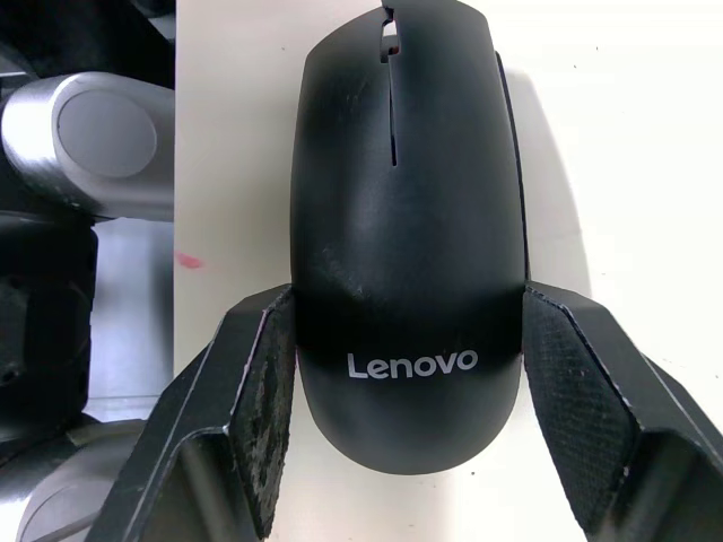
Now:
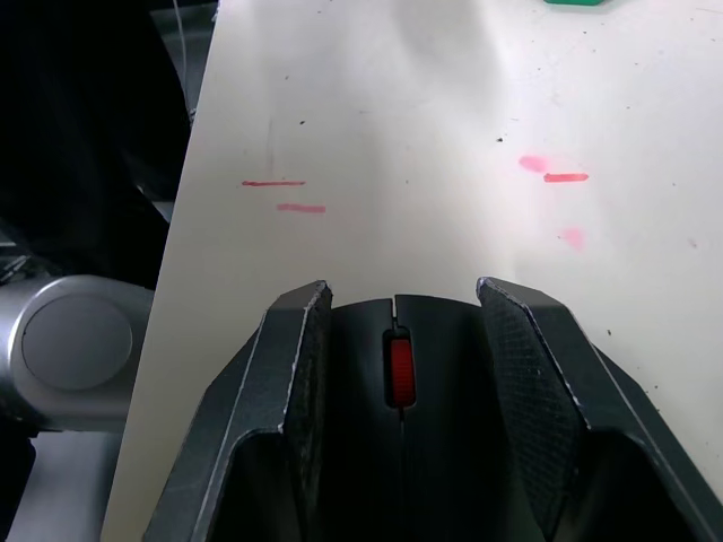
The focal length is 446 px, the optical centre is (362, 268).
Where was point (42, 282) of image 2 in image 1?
[58, 80]
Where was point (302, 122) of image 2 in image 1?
out of view
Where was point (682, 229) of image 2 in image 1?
out of view
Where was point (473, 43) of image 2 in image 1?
out of view
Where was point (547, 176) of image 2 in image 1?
out of view
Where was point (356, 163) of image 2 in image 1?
out of view
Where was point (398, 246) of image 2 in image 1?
out of view
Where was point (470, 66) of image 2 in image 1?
out of view
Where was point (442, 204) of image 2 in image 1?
out of view
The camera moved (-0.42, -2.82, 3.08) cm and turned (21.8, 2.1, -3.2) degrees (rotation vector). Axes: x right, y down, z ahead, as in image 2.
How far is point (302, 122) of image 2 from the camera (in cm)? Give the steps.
Same point in image 1: out of view, so can't triangulate
Depth ≈ 15.5 cm
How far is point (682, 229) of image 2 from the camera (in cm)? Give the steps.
Same point in image 1: out of view, so can't triangulate
Depth ≈ 12.6 cm
